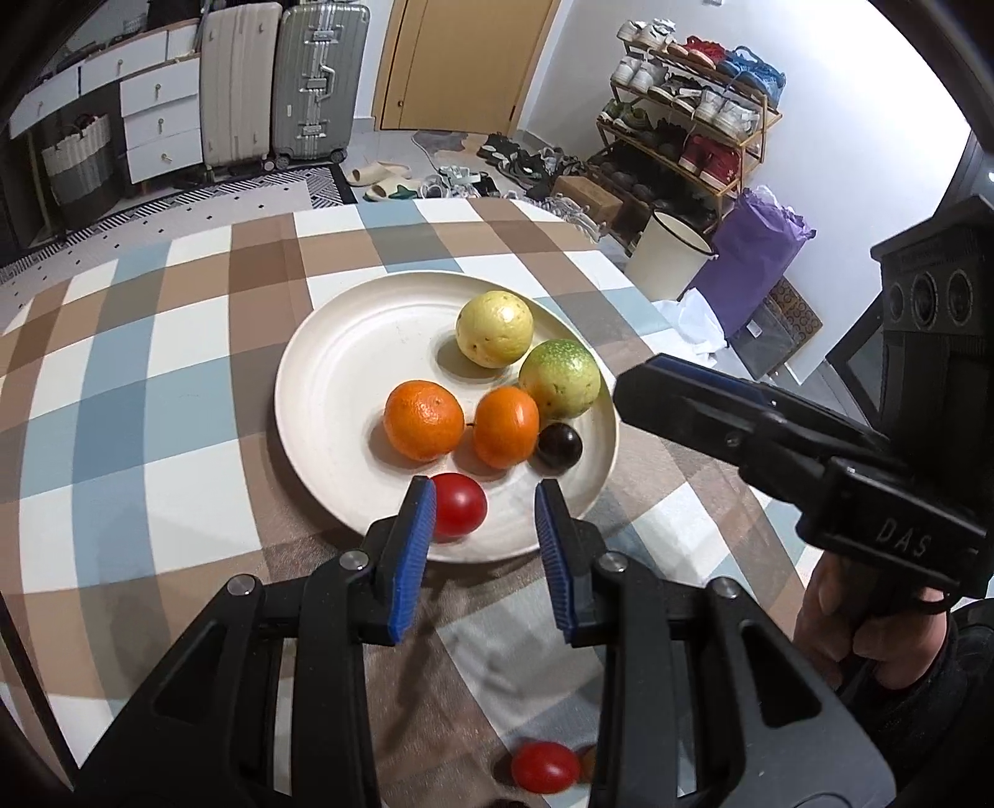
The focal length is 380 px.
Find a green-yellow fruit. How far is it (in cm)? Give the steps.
Location: (561, 380)
Endpoints: (540, 343), (580, 416)
Apparent size = √((580 - 540)² + (416 - 343)²) = 83 px
Real size ≈ 4.7 cm
Depth = focal length × real size / apparent size = 380 × 4.7 / 83 = 21.5 cm
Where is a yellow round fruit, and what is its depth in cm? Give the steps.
Location: (494, 330)
Endpoints: (467, 357), (524, 300)
Apparent size = √((524 - 467)² + (357 - 300)²) = 81 px
Real size ≈ 4.9 cm
Depth = focal length × real size / apparent size = 380 × 4.9 / 81 = 23.0 cm
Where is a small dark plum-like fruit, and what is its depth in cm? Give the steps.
Location: (560, 446)
Endpoints: (542, 463), (575, 430)
Apparent size = √((575 - 542)² + (463 - 430)²) = 47 px
Real size ≈ 2.6 cm
Depth = focal length × real size / apparent size = 380 × 2.6 / 47 = 21.0 cm
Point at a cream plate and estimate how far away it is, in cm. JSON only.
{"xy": [323, 373], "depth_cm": 20.7}
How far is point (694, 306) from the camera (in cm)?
111.5
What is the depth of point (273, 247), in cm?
27.9
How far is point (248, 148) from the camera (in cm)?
107.0
